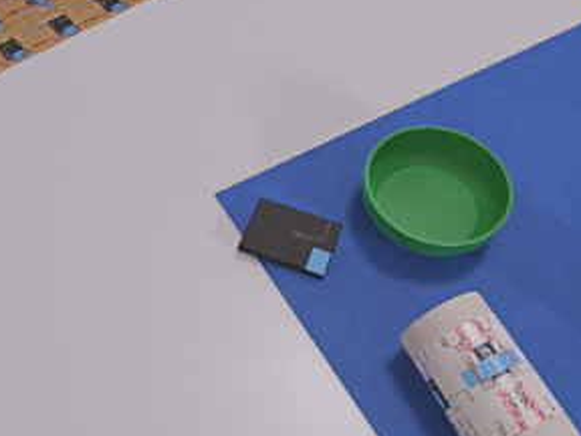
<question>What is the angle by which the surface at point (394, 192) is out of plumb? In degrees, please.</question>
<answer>90 deg</answer>
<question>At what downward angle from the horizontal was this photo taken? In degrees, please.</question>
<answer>57 deg</answer>
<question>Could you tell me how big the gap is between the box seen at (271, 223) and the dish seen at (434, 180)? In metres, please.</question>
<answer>0.019 meters</answer>
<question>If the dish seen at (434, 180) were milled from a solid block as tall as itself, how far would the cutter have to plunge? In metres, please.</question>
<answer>0.029 meters</answer>
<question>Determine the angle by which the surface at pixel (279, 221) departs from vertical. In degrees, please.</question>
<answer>90 deg</answer>
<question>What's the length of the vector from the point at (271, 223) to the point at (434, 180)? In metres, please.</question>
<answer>0.124 meters</answer>
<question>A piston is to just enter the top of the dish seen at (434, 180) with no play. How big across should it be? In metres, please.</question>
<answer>0.092 meters</answer>
